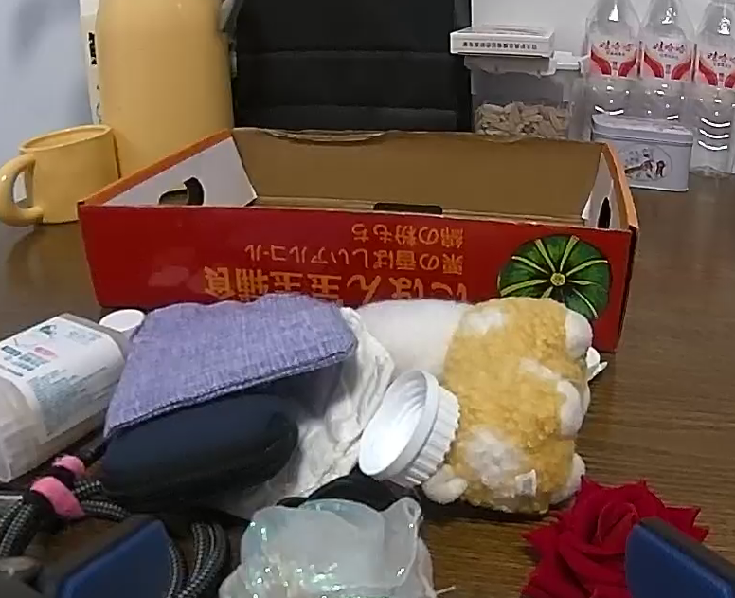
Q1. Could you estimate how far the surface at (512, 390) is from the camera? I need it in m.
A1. 0.237

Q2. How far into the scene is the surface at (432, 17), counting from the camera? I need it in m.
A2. 0.681

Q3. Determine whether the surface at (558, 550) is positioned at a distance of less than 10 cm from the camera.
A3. no

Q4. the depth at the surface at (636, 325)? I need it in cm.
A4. 39.3

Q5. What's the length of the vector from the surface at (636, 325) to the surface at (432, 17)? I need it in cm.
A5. 42.9

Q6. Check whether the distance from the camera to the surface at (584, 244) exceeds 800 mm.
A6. no

